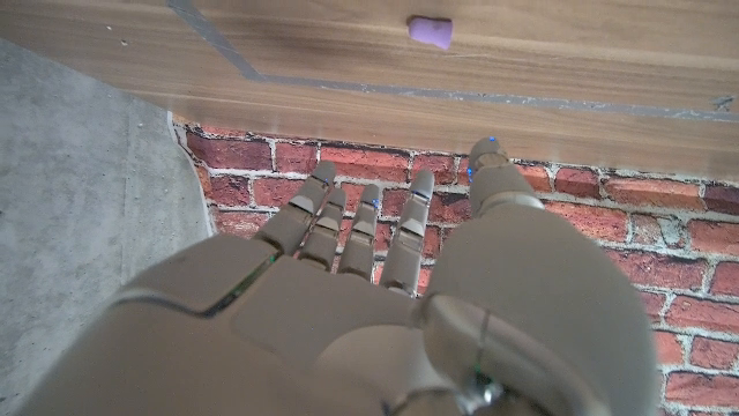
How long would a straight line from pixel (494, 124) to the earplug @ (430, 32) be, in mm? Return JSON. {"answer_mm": 206}
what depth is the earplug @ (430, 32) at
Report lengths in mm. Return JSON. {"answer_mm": 153}
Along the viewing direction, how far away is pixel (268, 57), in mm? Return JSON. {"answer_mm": 219}
